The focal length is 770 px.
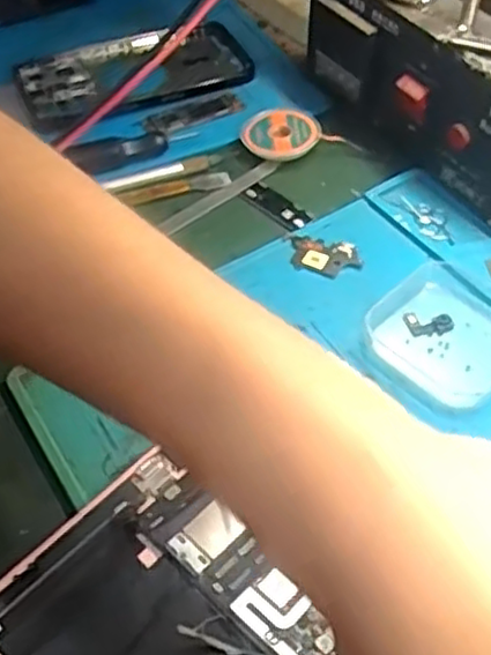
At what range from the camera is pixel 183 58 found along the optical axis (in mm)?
501

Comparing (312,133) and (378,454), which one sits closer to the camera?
(378,454)

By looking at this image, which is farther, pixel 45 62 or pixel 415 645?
pixel 45 62

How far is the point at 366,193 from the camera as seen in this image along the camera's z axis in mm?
415

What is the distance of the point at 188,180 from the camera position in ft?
1.395

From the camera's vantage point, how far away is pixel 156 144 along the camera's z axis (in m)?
0.431

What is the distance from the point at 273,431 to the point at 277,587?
14.5 centimetres

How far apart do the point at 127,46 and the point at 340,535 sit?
42.2 cm

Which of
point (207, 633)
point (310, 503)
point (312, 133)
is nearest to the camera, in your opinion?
point (310, 503)

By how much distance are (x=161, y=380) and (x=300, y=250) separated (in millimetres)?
238

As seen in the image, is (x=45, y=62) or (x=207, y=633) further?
(x=45, y=62)

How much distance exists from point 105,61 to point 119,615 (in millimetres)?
356

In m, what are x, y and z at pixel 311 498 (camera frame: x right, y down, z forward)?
(0.013, 0.034, 0.155)

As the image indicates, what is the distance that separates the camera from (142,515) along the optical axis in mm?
295

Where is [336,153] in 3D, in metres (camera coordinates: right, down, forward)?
(0.052, -0.100, 0.431)

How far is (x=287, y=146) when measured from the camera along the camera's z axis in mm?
430

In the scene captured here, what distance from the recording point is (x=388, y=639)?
16.1cm

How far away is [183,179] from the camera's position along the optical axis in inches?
16.74

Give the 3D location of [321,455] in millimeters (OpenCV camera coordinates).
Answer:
(15, 25, 153)

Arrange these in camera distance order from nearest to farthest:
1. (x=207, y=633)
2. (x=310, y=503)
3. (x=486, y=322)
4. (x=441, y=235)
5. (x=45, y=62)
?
(x=310, y=503) → (x=207, y=633) → (x=486, y=322) → (x=441, y=235) → (x=45, y=62)

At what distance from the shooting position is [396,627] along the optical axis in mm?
159

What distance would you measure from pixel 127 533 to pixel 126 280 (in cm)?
15.6

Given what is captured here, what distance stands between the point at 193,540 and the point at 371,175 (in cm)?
23.0
